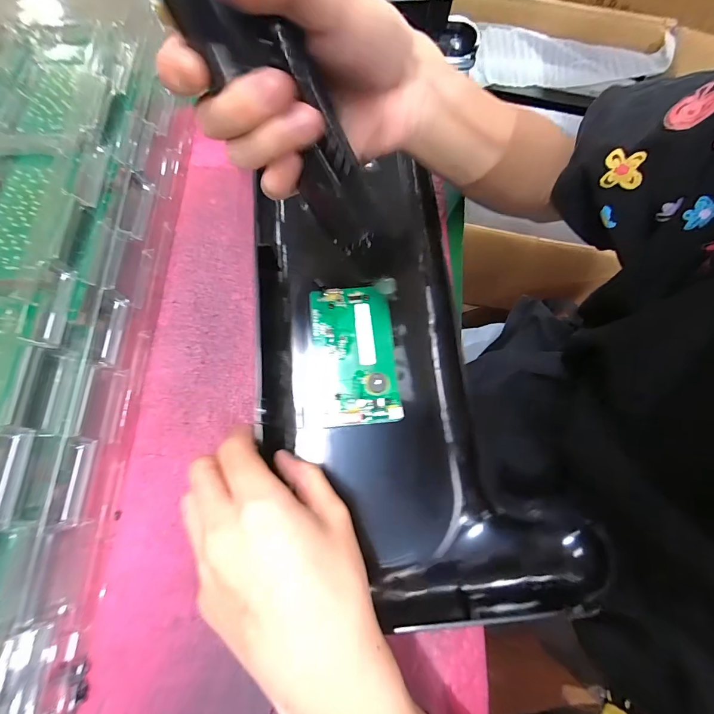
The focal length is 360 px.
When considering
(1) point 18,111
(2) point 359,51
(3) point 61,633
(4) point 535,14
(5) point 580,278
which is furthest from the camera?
(4) point 535,14

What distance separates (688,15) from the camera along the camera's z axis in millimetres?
877

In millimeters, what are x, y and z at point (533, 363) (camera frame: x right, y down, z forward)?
(203, 8, 420)

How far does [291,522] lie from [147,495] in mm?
146

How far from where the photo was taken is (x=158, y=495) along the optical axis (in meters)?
0.256

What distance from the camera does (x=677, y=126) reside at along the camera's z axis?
9.08 inches

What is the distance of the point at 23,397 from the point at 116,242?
4.90 inches

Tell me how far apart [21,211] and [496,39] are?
900mm

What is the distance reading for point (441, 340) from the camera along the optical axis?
0.922 feet

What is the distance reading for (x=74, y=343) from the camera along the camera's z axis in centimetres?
24.5

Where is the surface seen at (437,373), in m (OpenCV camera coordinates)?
(0.060, 0.012, 0.274)

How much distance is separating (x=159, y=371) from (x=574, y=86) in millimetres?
925

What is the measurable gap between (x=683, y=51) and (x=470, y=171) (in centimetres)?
86.6

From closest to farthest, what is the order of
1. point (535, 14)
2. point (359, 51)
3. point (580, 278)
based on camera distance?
point (359, 51) < point (580, 278) < point (535, 14)

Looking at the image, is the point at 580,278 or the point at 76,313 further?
the point at 580,278

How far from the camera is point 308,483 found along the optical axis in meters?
0.210

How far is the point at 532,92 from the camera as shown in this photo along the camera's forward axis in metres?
0.733

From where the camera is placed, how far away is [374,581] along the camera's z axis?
0.745 ft

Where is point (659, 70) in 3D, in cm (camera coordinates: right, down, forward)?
(59.3, -56.1, 71.3)

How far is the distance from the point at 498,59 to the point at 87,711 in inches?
41.72

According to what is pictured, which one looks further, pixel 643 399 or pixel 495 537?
pixel 643 399

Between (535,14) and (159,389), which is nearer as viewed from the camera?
(159,389)

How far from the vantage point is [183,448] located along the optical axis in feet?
0.867
